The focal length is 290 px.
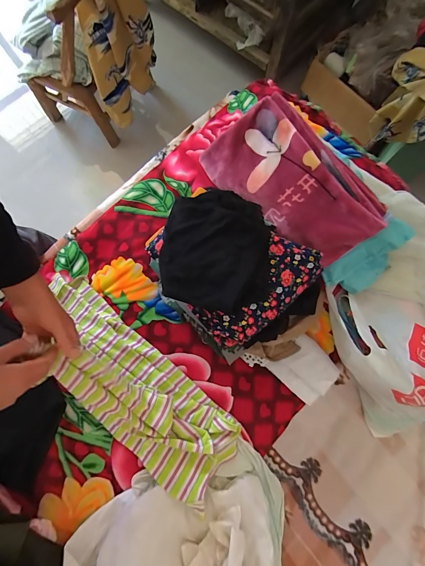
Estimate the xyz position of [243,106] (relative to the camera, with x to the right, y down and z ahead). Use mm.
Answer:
(77, -436, 658)

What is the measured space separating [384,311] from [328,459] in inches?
13.92

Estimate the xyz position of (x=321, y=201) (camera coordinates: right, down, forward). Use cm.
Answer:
(19.5, -15.0, 49.7)

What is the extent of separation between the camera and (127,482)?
2.009 ft

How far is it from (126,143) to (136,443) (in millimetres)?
1308

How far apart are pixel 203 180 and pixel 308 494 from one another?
0.721 m

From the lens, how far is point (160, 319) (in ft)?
2.102

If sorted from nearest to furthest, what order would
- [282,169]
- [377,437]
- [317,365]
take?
[282,169]
[317,365]
[377,437]

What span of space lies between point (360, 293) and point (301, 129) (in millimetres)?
346

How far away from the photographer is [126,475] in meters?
0.611

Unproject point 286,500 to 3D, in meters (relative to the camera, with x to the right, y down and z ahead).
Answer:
(0.158, 0.449, 0.665)

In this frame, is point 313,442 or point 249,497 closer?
point 249,497

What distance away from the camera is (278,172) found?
528 millimetres

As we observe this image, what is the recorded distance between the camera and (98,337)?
0.618 meters

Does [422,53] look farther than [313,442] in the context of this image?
Yes

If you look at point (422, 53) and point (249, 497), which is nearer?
point (249, 497)

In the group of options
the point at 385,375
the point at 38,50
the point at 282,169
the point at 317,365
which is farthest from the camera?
the point at 38,50

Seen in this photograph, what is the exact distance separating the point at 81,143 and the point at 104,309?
3.896 ft

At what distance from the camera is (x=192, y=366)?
24.57 inches

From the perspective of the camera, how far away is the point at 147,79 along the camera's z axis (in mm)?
1010

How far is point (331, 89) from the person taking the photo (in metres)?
1.048

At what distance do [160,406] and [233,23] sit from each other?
4.854 feet

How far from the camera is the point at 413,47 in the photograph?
77.6 centimetres
